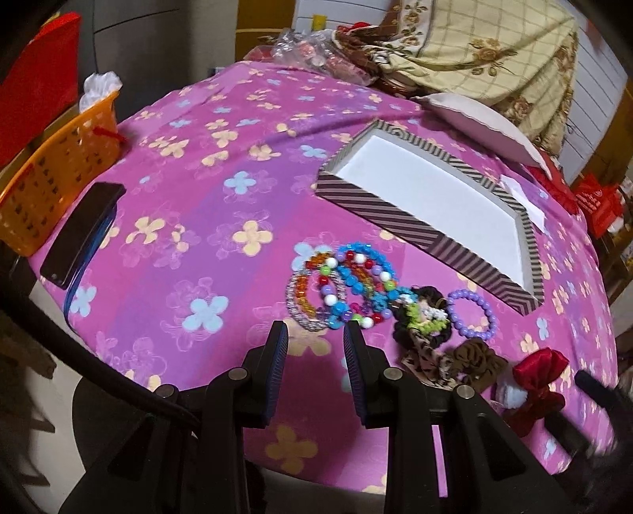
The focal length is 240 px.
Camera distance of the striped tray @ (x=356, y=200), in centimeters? I'd say 25.8 cm.
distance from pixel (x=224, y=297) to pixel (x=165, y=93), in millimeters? About 1383 mm apart.
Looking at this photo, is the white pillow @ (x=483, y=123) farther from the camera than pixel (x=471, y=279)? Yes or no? yes
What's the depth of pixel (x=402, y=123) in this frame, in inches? The camera is 18.8 in from pixel (x=402, y=123).
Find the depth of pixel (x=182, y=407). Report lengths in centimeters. Close to 6.2 cm.
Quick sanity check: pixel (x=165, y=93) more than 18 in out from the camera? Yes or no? yes
